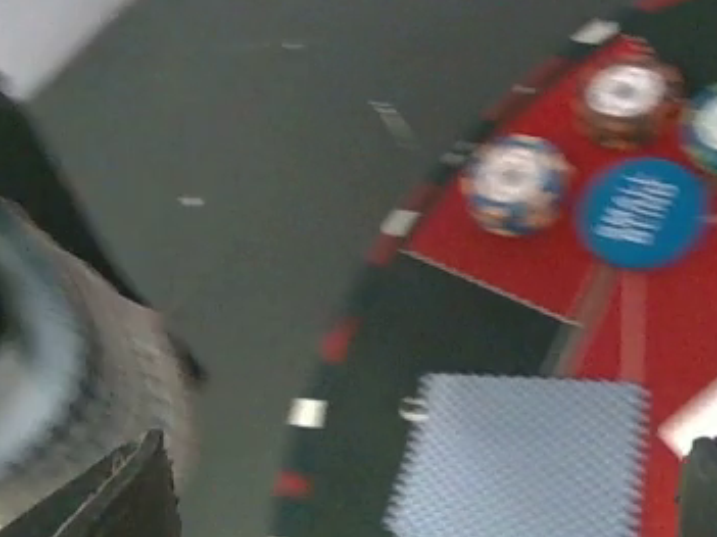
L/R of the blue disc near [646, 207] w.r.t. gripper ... Right
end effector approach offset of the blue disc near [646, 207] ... 20.8 centimeters
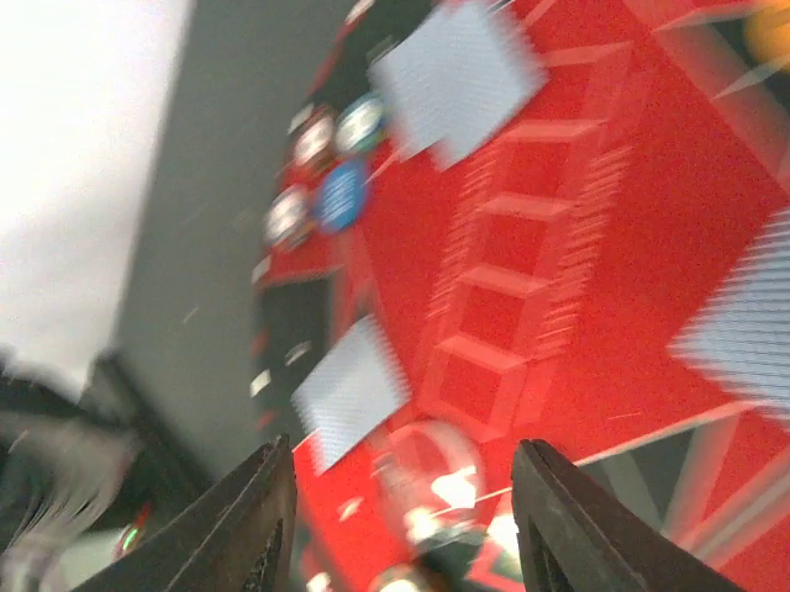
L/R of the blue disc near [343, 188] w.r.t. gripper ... Left
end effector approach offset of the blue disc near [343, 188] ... 25.9 centimeters
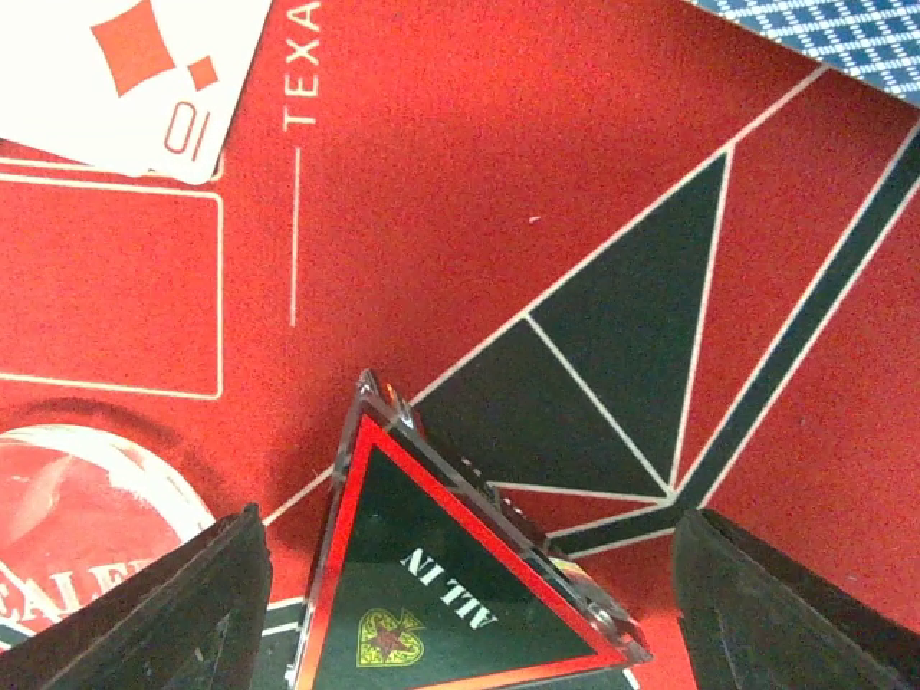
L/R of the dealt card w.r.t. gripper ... Left
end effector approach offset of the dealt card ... 2.2 centimeters
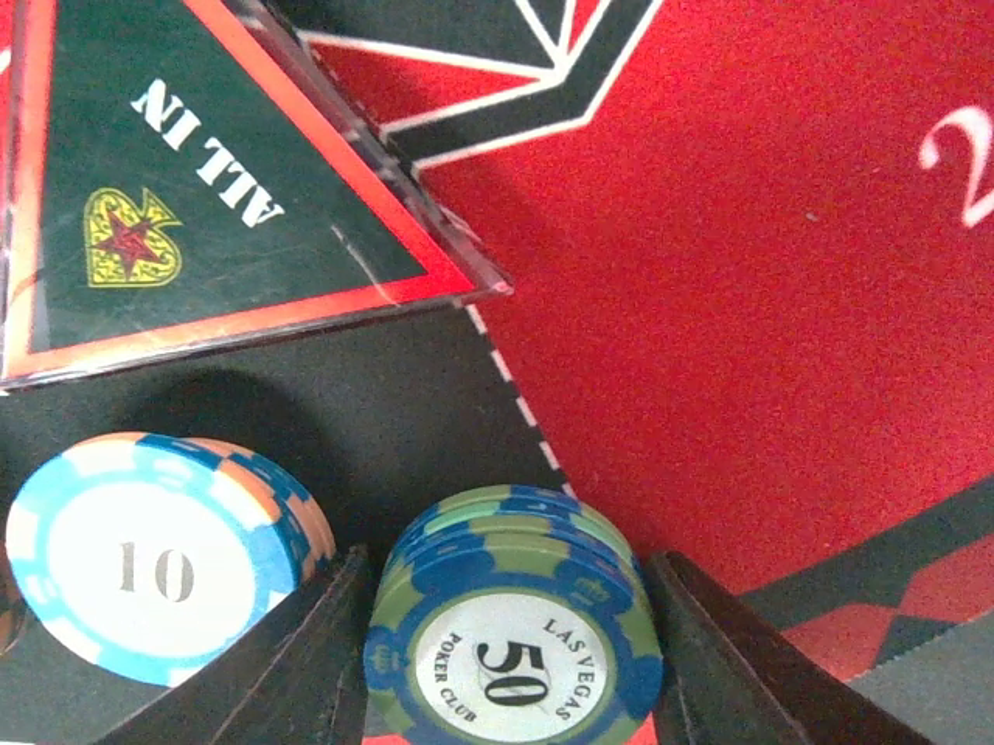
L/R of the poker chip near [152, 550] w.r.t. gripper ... Left
